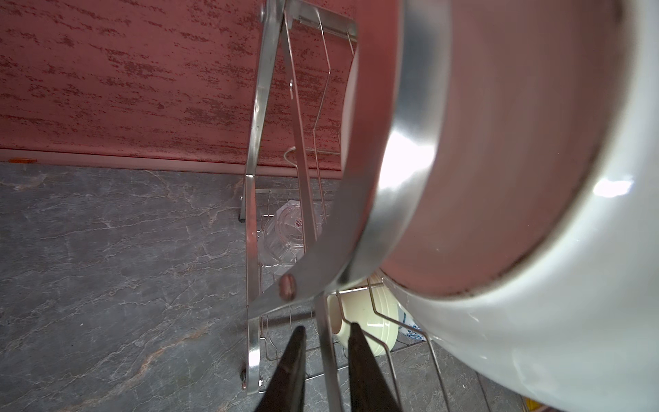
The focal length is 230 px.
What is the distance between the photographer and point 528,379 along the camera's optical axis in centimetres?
7.1

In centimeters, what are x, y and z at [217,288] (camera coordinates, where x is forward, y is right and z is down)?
(36.5, -17.1, 12.4)

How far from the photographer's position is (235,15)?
246 mm

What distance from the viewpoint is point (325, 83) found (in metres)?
0.337

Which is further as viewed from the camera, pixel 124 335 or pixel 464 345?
pixel 124 335

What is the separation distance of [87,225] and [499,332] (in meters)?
0.478

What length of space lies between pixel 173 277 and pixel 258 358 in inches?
7.96

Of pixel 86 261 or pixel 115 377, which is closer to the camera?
pixel 115 377

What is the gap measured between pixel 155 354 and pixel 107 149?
316mm

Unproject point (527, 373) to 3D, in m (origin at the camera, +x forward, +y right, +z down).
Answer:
(0.070, 0.061, 0.048)

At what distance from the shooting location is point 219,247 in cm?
39.1

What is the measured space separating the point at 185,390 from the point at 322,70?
0.442 meters

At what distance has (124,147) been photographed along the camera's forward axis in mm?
390

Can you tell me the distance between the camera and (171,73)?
290mm

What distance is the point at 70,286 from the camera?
30.2 cm

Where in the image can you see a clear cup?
(285, 235)

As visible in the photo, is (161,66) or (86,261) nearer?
(161,66)

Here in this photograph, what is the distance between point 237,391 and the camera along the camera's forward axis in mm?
324
